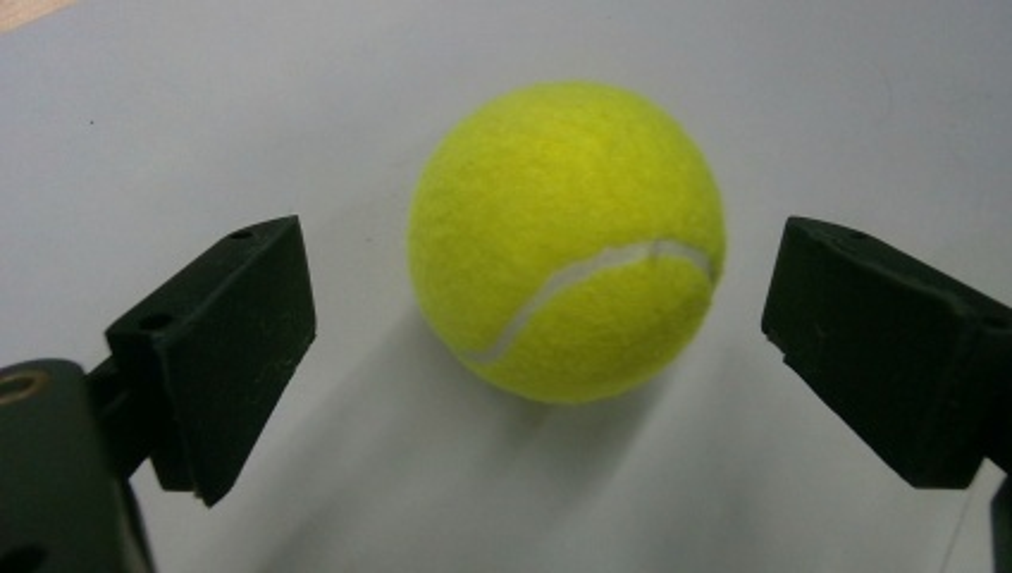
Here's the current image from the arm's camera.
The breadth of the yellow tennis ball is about 5.9 cm.
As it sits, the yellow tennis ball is 6.6 cm tall.
